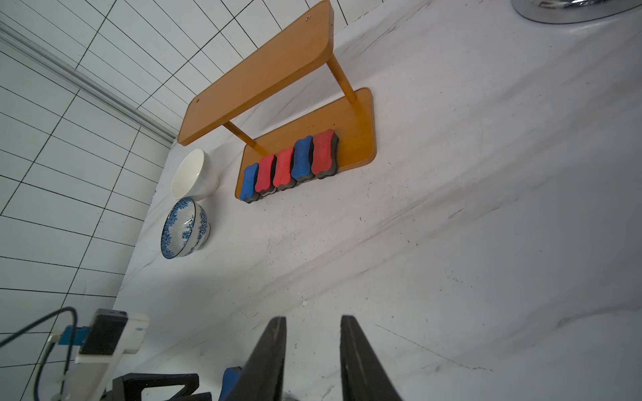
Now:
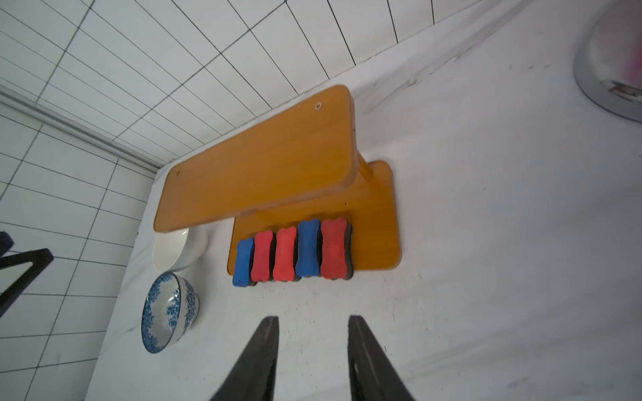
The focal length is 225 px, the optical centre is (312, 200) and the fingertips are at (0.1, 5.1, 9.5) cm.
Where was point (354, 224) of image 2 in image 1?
[340, 137]
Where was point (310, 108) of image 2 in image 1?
[301, 21]
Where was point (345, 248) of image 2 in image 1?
[331, 150]
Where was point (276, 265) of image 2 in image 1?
[276, 175]
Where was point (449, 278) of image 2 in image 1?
[411, 159]
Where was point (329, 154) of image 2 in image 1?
[312, 44]
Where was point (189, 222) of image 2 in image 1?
[207, 124]
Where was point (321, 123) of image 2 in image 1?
[308, 28]
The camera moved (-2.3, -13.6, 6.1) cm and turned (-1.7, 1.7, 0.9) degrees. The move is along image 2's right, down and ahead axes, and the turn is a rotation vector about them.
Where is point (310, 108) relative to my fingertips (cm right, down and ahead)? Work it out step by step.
Same point in image 1: (301, 21)
Lens distortion: small, but non-square pixels can throw off triangulation
Depth ≈ 21.7 cm
Right of the camera ≈ -0.2 cm
Down from the camera ≈ -8.3 cm
From the fingertips = (right, down, depth) - fingertips = (-0.2, -8.3, 21.7) - (0.1, 5.1, 9.5) = (-0.3, -13.4, 12.2) cm
Between the fingers? no
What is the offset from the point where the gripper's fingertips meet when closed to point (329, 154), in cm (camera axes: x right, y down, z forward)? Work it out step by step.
Same point in image 1: (312, 44)
Lens distortion: small, but non-square pixels can throw off triangulation
Depth ≈ 18.4 cm
Right of the camera ≈ 1.4 cm
Down from the camera ≈ -3.6 cm
From the fingertips = (right, down, depth) - fingertips = (1.4, -3.6, 18.4) - (0.1, 5.1, 9.5) = (1.3, -8.7, 8.9) cm
Between the fingers? no
